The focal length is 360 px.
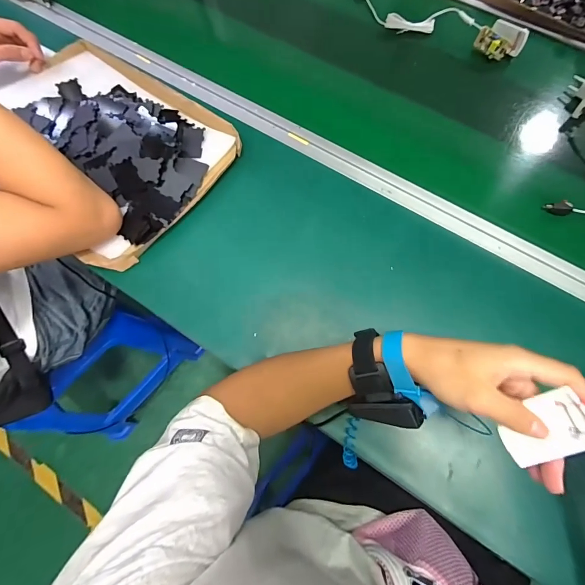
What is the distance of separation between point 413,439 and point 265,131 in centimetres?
46.6

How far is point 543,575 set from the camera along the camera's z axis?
1.190ft

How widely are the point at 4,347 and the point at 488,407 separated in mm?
700

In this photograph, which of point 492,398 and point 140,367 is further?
point 140,367

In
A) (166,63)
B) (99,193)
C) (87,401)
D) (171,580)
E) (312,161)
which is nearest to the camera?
(171,580)

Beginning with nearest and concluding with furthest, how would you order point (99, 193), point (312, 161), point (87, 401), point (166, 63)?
point (99, 193) → point (312, 161) → point (166, 63) → point (87, 401)

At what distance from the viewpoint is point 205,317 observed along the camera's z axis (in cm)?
49.0

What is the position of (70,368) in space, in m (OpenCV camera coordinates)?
(-0.445, 0.143, 0.819)

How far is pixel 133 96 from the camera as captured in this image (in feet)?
1.82

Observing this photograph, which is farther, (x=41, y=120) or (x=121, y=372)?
(x=121, y=372)

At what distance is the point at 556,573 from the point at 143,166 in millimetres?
664

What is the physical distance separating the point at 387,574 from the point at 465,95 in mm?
726

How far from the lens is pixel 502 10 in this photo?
56.7cm

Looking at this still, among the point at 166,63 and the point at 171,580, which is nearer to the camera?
the point at 171,580

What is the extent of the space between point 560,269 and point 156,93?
2.107 feet

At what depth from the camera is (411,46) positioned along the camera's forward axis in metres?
0.59

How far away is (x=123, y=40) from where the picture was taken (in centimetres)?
62.9

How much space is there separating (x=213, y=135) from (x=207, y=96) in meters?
0.10

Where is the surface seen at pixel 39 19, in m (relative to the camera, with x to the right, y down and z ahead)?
(-0.462, -0.510, 0.665)

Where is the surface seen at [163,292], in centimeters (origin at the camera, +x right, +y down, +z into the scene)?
(-16.2, -0.6, 49.2)

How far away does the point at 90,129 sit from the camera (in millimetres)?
533

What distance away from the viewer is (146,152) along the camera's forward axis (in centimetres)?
50.4

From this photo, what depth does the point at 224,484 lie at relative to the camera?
1.035ft
